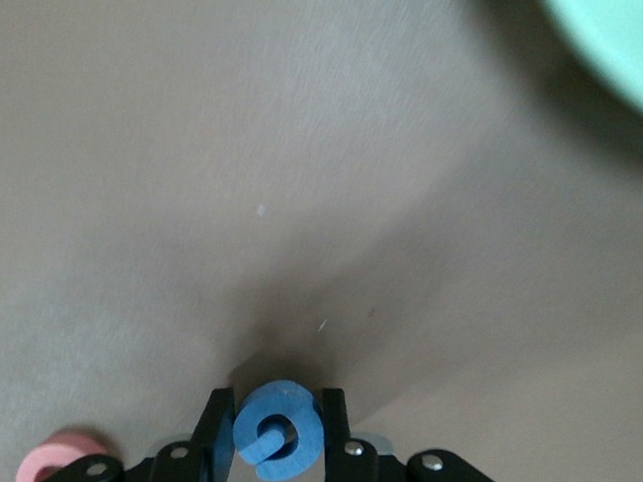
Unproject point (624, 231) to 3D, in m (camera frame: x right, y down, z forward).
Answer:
(0.104, -0.003, 0.157)

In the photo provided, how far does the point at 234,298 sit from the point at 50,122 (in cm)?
8.5

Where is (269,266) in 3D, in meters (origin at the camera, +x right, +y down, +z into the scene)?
(-0.018, 0.009, 0.155)

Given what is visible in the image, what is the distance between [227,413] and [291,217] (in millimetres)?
68

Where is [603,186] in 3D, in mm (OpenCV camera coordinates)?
(95, -18, 154)

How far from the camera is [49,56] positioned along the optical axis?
0.473 ft

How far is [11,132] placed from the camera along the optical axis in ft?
0.48

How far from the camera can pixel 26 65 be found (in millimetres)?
144

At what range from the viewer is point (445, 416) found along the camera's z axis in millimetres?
164

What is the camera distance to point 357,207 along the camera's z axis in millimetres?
153

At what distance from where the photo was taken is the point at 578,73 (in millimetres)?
148

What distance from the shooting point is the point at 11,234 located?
5.92 inches

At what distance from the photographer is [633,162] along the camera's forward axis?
15.3 cm

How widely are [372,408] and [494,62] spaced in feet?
0.41

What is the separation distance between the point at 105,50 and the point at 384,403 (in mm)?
154

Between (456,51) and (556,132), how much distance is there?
4.3 cm

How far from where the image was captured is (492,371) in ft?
0.53

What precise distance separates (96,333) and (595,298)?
0.18 m
